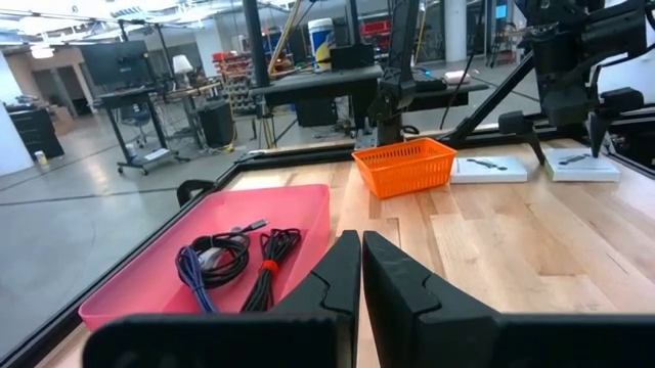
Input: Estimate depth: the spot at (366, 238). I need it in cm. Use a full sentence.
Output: The spot at (366, 238) has a depth from the camera of 9.9 centimetres.
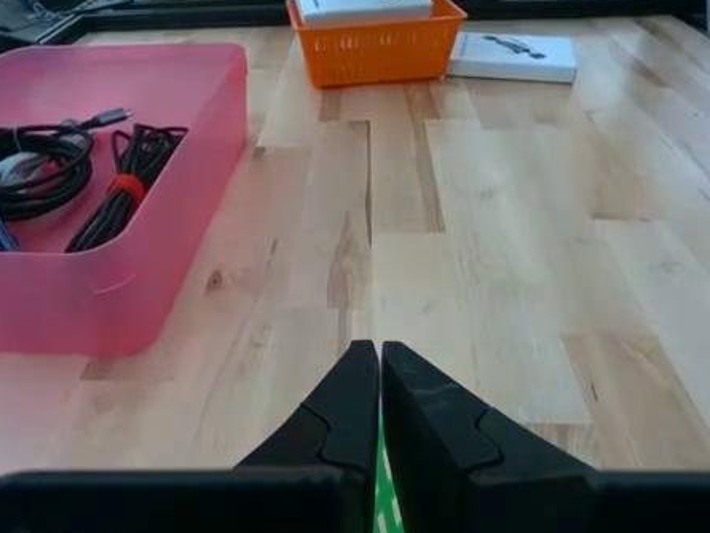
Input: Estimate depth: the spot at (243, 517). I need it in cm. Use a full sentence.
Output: The spot at (243, 517) has a depth from the camera of 3.4 centimetres.
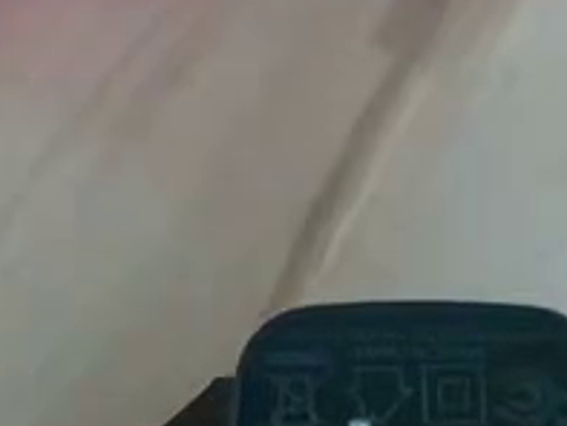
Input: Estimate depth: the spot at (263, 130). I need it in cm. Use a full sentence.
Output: The spot at (263, 130) has a depth from the camera of 19.4 centimetres.
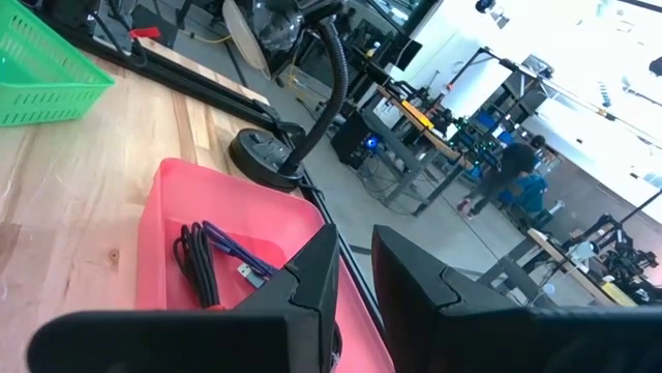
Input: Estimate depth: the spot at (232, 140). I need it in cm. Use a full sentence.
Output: The spot at (232, 140) has a depth from the camera of 53.8 centimetres.
